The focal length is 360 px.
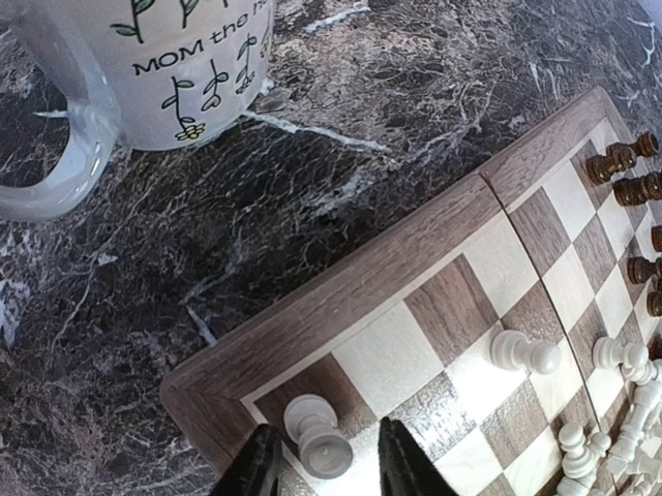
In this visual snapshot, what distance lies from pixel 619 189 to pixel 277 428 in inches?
7.95

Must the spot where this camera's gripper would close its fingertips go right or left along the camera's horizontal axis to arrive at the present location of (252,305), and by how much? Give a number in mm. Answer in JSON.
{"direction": "left", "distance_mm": 29}

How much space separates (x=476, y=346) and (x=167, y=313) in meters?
0.118

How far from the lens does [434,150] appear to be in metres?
0.156

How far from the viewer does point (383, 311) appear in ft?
0.379

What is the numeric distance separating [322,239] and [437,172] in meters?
0.063

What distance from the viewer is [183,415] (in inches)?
3.94

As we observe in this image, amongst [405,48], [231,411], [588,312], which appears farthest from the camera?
[405,48]

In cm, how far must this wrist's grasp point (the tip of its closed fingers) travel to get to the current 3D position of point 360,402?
2.1

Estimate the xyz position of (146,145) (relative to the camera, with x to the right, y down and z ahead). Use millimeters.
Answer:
(-66, -39, 119)

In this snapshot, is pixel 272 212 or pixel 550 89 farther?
pixel 550 89

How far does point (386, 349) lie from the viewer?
0.114 m

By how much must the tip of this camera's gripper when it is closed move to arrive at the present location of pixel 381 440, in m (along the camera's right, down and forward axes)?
(0.017, 0.010, 0.013)

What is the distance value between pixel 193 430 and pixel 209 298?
0.165 ft

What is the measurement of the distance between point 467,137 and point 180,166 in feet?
0.440

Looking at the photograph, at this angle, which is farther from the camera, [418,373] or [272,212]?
[272,212]

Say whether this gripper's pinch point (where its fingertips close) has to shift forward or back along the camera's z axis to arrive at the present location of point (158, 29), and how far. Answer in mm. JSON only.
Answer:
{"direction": "back", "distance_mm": 29}

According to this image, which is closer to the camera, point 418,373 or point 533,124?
point 418,373

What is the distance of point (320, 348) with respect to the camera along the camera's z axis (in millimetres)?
110

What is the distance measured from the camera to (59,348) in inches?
4.54

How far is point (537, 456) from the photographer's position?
12.0 cm

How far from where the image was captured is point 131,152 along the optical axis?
131 mm

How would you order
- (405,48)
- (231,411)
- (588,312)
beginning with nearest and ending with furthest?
(231,411) < (588,312) < (405,48)

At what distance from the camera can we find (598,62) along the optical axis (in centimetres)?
20.1

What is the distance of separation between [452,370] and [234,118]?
126mm

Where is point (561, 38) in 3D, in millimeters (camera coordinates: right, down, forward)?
(182, -160, 194)

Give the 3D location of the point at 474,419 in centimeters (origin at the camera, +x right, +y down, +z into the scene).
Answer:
(5.8, 6.5, 11.7)
